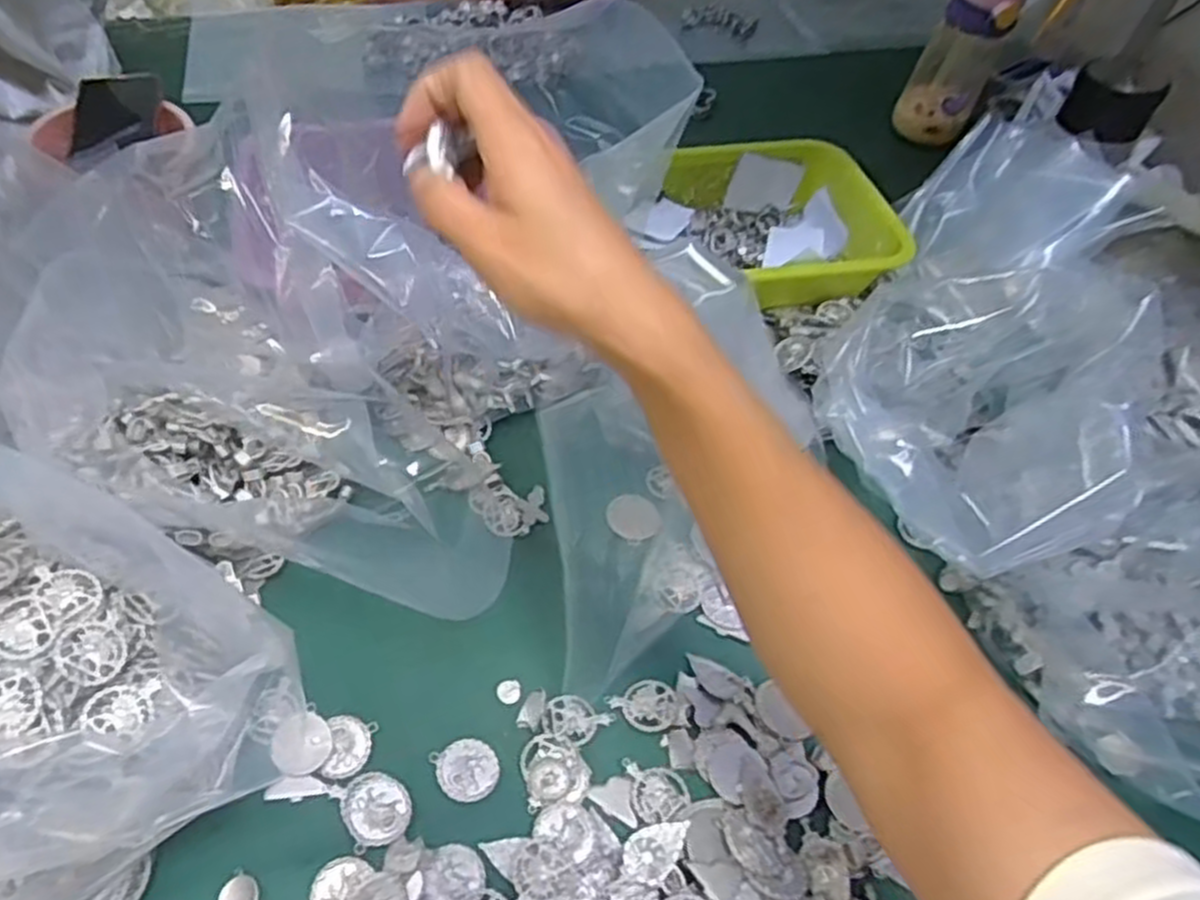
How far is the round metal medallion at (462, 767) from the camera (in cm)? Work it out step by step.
Edge pixels: (434, 771), (500, 771)
Actual size ≈ 4.0 cm
Size in pixels = 500 − 434 = 66 px
Focal length ≈ 770 px
Depth = focal length × actual size ÷ size in pixels = 770 × 4.0 ÷ 66 = 46.7 cm
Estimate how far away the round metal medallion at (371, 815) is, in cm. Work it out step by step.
Edge pixels: (376, 771), (376, 848)
Actual size ≈ 4.6 cm
Size in pixels = 848 − 771 = 77 px
Depth = focal length × actual size ÷ size in pixels = 770 × 4.6 ÷ 77 = 46.0 cm
